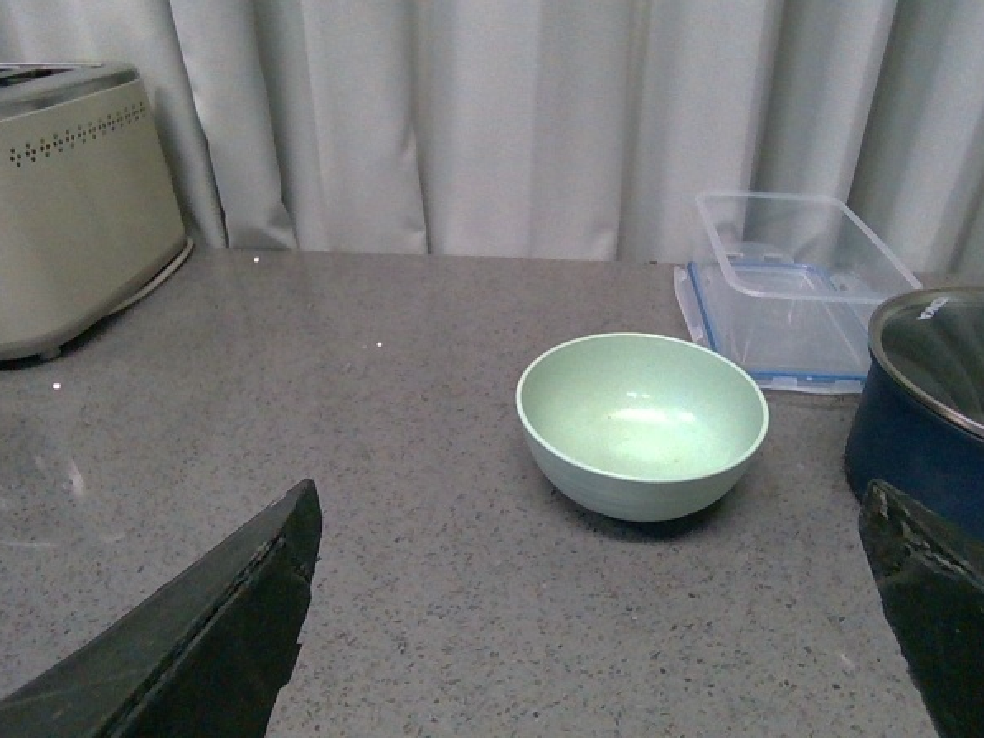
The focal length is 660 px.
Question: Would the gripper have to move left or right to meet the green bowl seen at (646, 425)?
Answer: right

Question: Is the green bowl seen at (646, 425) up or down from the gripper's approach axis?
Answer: down

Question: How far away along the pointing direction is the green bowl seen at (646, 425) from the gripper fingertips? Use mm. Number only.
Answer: 260

